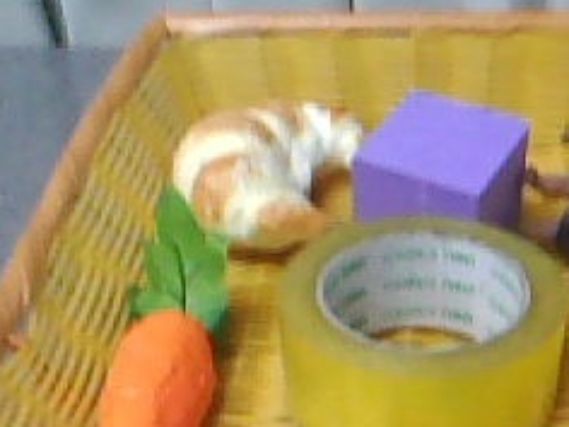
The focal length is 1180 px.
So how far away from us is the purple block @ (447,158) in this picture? Maybe 50.3 cm.
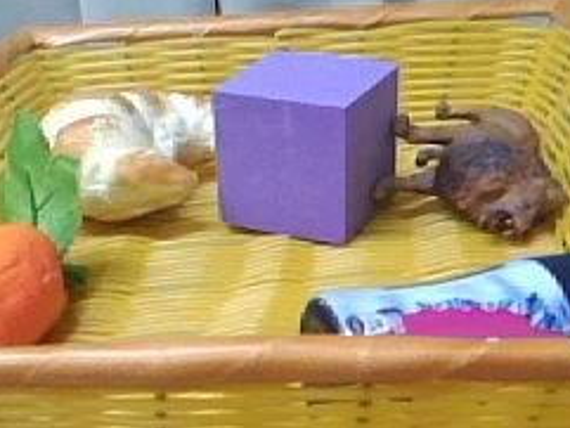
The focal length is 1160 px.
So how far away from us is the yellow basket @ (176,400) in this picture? Maybe 25.4 cm.
